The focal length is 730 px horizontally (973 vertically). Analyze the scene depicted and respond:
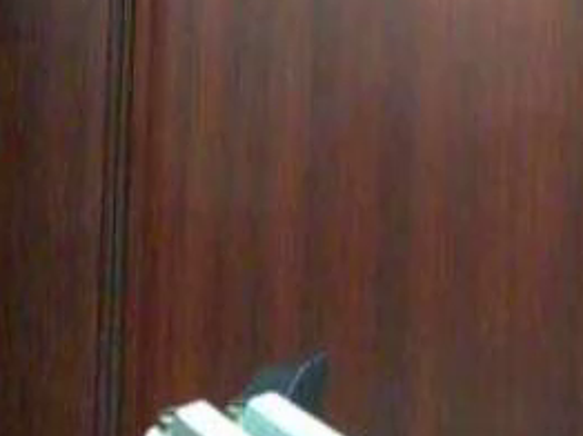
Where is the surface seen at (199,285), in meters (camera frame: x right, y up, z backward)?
(-0.072, -0.041, -0.642)

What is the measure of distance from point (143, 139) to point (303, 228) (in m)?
0.145

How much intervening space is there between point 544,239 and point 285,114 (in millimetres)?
229

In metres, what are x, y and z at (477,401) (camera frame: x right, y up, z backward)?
(0.153, -0.115, -0.593)

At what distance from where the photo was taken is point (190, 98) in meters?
0.639

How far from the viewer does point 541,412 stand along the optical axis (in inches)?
22.88

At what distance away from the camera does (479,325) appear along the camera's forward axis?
591 mm

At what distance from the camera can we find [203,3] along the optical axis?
634mm

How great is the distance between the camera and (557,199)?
57.3 centimetres

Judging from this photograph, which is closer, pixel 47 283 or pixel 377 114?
pixel 377 114

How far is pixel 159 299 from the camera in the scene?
65.0 centimetres

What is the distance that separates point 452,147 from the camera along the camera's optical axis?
591 mm

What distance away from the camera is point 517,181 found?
1.903ft

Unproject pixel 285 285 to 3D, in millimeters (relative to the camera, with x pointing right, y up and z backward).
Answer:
(-2, -41, -627)

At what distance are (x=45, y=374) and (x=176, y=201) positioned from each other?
0.150 metres

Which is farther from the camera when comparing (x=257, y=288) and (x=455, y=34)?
(x=257, y=288)

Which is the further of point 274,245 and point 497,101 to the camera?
point 274,245

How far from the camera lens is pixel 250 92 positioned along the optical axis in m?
0.628

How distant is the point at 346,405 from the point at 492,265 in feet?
0.490

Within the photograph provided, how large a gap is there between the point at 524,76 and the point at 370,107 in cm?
13.0

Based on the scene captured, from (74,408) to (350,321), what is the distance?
23.3 centimetres
